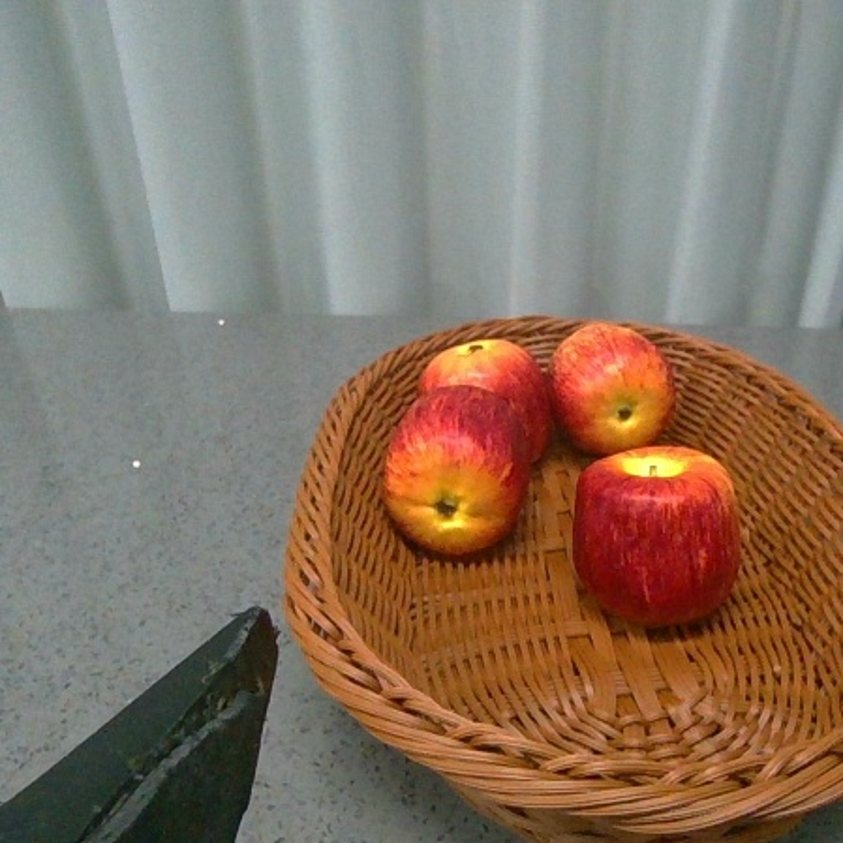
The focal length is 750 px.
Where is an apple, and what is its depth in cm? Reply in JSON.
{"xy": [654, 507], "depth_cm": 26.9}
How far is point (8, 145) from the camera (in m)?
0.613
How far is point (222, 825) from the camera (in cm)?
8.5
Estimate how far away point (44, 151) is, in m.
0.625
